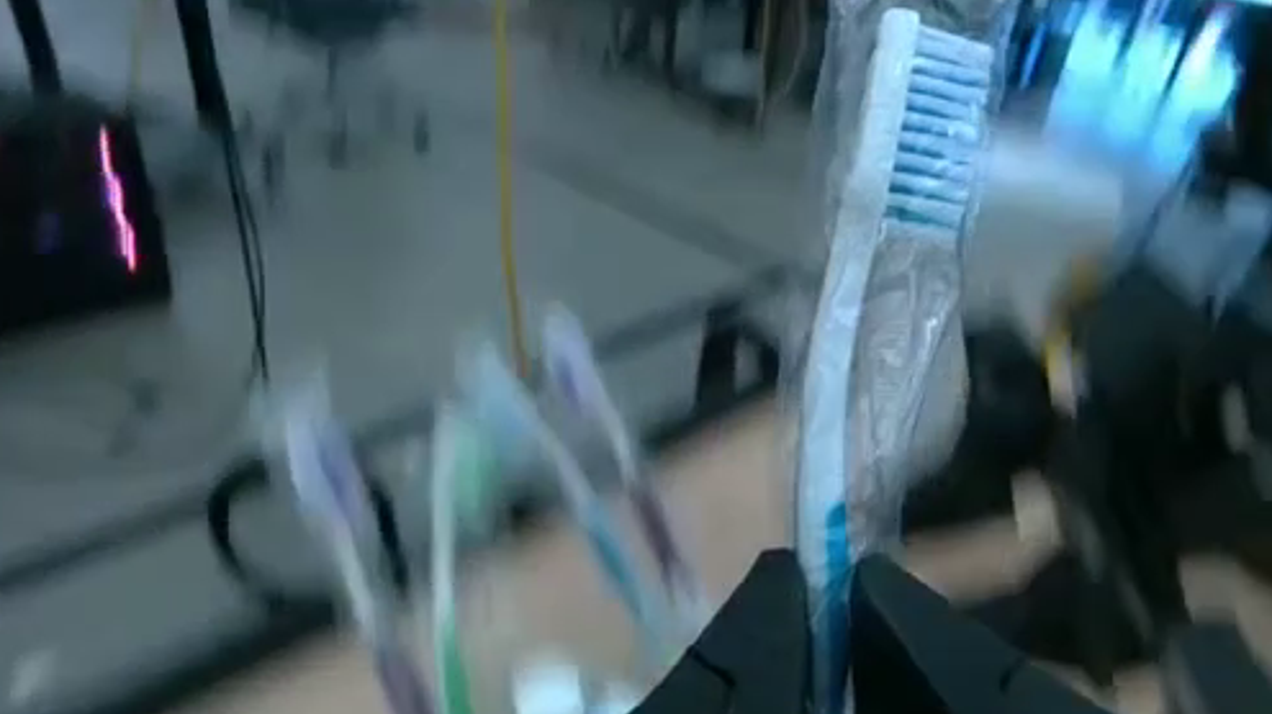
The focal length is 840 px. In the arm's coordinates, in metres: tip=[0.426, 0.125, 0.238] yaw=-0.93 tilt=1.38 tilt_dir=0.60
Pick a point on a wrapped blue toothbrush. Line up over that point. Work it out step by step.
Wrapped blue toothbrush: pixel (877, 250)
Where the gripper would land: (826, 582)
Gap right in the picture ≈ 0.001 m
Gap up in the picture ≈ 0.027 m
Picture right, in the arm's axes = (cos(yaw), sin(yaw)) = (cos(-0.93), sin(-0.93)) = (0.598, -0.802)
Picture up, in the arm's axes = (-sin(yaw), cos(yaw)) = (0.802, 0.598)
Move = gap right × picture right + gap up × picture up = 0.001 × (0.598, -0.802) + 0.027 × (0.802, 0.598) = (0.022, 0.015) m
New position = tip + move = (0.426, 0.125) + (0.022, 0.015) = (0.448, 0.140) m
Length of the move = √(0.022² + 0.015²) = 0.027 m
Already lined up (within 0.02 m)? 0.027 ≥ 0.02, so no
